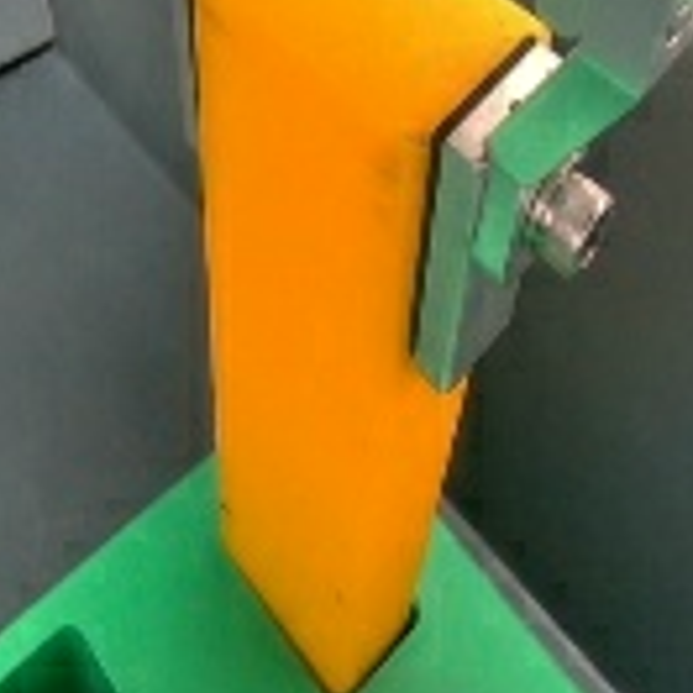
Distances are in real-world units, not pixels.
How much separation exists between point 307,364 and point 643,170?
131 millimetres

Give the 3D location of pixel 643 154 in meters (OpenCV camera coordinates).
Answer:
(0.085, -0.041, 0.240)

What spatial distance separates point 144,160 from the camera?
0.381 m

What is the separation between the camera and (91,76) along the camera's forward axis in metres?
0.399

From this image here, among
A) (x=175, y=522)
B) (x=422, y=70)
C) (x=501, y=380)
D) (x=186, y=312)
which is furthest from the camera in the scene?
(x=186, y=312)

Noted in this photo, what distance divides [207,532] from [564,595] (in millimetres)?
130

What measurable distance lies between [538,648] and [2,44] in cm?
32.8

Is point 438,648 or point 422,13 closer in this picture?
point 422,13

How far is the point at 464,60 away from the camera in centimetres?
12.0

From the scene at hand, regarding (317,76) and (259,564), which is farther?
(259,564)

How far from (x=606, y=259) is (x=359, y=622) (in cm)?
11.7

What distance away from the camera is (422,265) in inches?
5.11

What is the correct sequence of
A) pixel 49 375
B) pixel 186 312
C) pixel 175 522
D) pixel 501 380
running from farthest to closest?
pixel 186 312, pixel 49 375, pixel 501 380, pixel 175 522

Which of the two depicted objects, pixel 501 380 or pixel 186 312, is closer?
pixel 501 380

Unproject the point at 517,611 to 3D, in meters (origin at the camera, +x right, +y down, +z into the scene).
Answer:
(0.060, 0.071, 0.293)

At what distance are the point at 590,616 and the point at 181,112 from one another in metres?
0.229

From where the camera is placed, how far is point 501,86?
0.118 m

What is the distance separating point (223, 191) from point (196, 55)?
0.066 ft

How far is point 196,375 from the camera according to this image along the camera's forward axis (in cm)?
32.4

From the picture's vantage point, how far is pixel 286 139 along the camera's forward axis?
0.428 feet

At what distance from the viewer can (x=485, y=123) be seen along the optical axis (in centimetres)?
11.4

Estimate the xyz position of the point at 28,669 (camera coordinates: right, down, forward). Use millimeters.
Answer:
(-85, 65, 213)

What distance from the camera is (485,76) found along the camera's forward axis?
11.8cm
